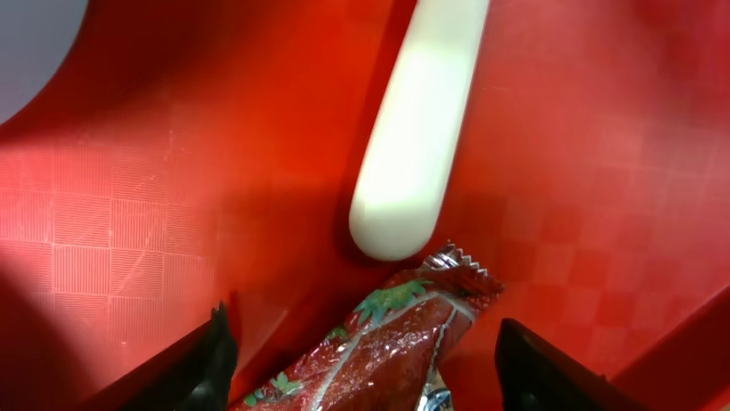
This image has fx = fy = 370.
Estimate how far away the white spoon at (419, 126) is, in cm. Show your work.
Real span: about 1.9 cm
Opposite edges: (378, 115), (458, 137)
Span in pixels = sqrt((458 - 378)^2 + (137 - 115)^2) = 83 px
Depth = focal length * real span / span in pixels = 370 * 1.9 / 83 = 8.5 cm
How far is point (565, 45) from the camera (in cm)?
9.6
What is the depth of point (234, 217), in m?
0.092
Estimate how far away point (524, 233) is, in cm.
10.4
